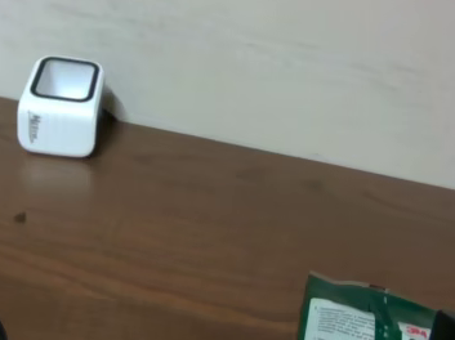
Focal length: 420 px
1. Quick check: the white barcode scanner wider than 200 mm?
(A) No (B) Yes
(A) No
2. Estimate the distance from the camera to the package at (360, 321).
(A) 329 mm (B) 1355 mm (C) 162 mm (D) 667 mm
(A) 329 mm
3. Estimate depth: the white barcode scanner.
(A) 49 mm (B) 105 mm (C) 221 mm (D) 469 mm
(D) 469 mm
